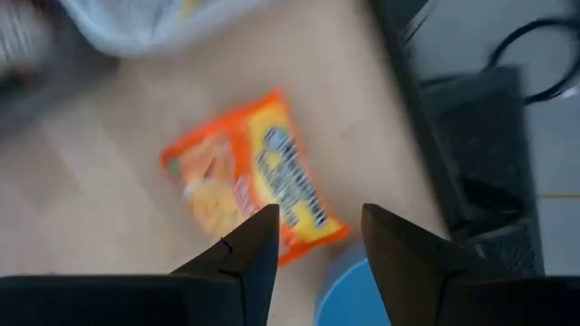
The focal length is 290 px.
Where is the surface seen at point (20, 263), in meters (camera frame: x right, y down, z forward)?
(-0.259, 0.093, 0.277)

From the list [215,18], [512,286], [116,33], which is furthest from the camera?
[215,18]

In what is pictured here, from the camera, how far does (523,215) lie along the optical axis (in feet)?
0.990

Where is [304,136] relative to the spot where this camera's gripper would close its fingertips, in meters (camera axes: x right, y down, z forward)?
(0.002, -0.046, 0.168)

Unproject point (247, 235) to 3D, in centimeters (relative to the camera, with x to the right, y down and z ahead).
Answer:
(-1.1, 1.8, 7.7)

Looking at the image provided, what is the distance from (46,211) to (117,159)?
84mm

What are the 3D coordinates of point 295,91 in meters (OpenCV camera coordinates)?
(0.004, -0.067, 0.267)

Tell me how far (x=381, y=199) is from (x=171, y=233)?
0.700 ft

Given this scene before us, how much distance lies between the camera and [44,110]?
0.808 ft

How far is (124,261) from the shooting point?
28.9 centimetres

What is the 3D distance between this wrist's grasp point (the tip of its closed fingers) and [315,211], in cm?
17.3

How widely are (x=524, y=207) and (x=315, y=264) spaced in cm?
22.2

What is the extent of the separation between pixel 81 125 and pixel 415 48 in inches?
11.84

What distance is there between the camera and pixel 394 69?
10.57 inches

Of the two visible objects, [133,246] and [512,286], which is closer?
[512,286]

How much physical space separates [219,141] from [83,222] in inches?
6.01

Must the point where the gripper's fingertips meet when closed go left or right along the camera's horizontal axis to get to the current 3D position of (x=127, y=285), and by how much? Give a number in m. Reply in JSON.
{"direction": "left", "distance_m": 0.030}

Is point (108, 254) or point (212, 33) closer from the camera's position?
point (212, 33)

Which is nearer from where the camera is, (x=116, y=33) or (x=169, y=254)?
(x=116, y=33)

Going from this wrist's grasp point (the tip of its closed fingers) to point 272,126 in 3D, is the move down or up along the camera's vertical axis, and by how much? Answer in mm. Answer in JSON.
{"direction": "up", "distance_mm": 54}

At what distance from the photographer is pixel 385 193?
11.88 inches

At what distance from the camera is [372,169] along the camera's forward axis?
0.294m

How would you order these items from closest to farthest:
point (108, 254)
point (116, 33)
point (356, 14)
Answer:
point (116, 33), point (356, 14), point (108, 254)

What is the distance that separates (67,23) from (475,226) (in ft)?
1.315

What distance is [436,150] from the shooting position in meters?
0.283

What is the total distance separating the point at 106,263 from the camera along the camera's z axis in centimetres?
28.7

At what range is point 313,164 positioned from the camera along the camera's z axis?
0.285 m
